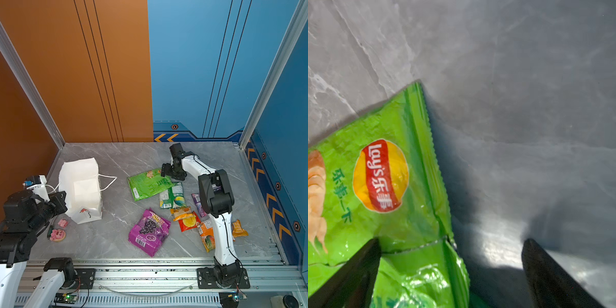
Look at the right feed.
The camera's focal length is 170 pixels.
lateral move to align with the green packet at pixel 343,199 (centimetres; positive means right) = -7
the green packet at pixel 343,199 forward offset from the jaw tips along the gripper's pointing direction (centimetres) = 2
